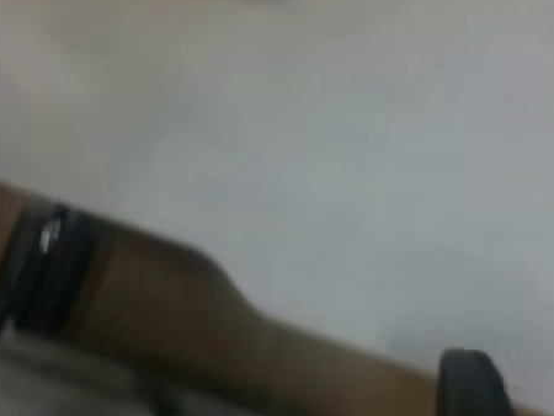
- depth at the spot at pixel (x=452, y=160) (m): 0.44
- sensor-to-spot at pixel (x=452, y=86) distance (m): 0.45
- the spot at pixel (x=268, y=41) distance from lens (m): 0.46
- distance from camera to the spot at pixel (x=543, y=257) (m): 0.43
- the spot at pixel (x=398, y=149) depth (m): 0.45
